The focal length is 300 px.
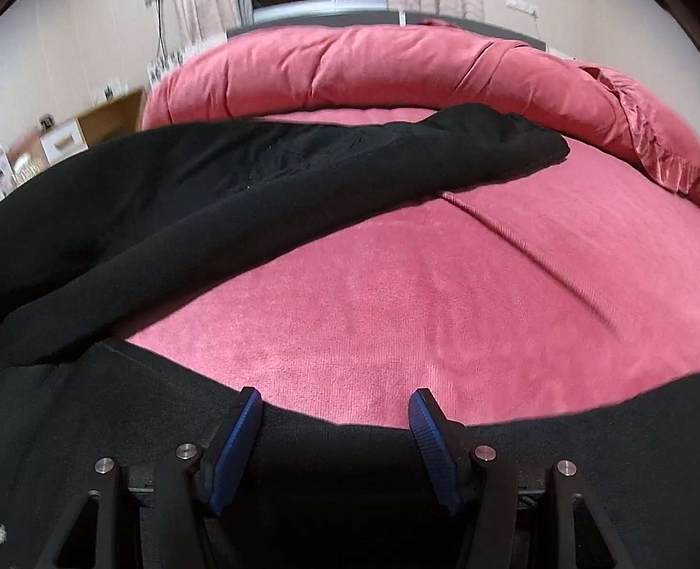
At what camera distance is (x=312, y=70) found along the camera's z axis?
17.04 inches

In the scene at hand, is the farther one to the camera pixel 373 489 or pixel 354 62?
pixel 354 62

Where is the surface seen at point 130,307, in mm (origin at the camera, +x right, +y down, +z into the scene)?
(-130, 10, 141)

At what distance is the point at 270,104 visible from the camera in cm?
47.9

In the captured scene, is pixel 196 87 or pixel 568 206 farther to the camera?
pixel 196 87

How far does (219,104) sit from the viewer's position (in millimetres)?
467

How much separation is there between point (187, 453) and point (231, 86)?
601mm

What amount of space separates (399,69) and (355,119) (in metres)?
0.132

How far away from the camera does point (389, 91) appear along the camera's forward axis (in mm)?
451

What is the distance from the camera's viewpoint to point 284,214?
0.174 metres

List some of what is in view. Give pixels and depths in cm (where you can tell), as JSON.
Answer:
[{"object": "pink bed cover", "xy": [385, 306]}, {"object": "rolled pink duvet", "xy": [385, 69], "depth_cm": 42.4}]

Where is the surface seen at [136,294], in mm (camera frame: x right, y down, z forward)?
(-124, 3, 141)

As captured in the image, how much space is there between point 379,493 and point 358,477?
1.0 cm

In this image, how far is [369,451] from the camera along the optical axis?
0.100 metres

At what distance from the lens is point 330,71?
0.433 metres

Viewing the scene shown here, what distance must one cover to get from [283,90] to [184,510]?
23.09 inches

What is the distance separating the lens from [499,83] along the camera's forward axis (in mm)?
409
